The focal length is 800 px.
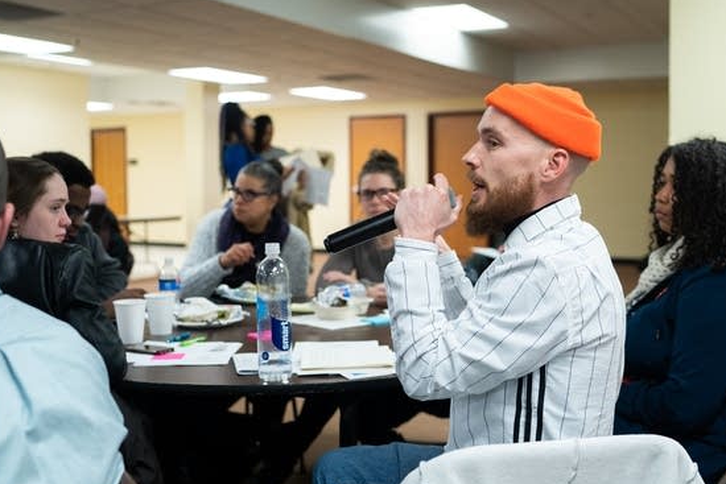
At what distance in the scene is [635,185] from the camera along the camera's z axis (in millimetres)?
11139

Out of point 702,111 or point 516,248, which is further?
point 702,111

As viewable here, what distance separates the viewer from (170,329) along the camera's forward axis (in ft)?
8.16

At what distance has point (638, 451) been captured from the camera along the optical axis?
3.52 ft

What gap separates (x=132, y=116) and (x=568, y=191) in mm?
14402

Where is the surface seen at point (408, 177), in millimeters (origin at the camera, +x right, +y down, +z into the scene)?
(728, -1034, 12790)

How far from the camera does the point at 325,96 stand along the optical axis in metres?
11.7

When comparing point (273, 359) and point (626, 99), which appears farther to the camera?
point (626, 99)

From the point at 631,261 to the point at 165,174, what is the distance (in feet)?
27.3

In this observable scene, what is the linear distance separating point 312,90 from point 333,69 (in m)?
2.37

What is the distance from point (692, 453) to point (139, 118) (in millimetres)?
14148

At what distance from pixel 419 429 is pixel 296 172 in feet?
8.58

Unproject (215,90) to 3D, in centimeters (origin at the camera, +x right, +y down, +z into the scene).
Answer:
(-185, -191, 1003)

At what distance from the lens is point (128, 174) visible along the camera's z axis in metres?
15.1

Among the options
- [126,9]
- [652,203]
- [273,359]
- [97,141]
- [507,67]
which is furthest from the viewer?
[97,141]

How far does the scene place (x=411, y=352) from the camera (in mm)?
1397

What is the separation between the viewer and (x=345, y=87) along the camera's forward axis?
33.8 feet

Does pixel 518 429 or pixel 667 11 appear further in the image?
pixel 667 11

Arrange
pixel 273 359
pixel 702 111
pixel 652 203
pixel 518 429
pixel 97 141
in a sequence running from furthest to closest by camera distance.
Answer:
1. pixel 97 141
2. pixel 702 111
3. pixel 652 203
4. pixel 273 359
5. pixel 518 429

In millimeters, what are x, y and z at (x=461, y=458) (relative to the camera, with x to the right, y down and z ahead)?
(127, 281, 1041)

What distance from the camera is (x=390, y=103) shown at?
12.8m

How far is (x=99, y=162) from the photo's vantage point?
1556 cm

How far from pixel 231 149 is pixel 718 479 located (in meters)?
4.09
